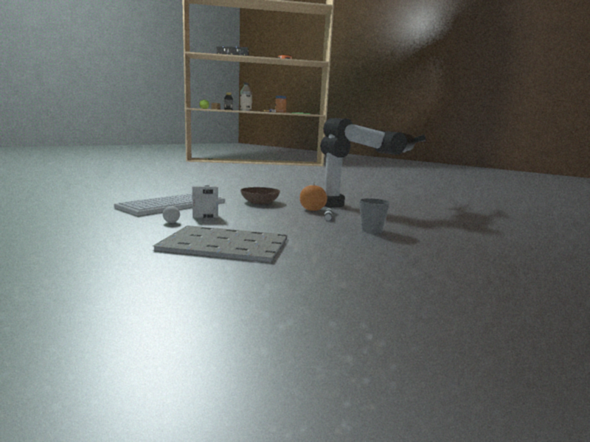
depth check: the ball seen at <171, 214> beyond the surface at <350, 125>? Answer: no
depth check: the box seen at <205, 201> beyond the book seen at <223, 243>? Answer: yes
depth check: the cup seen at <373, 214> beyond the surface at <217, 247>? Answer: yes
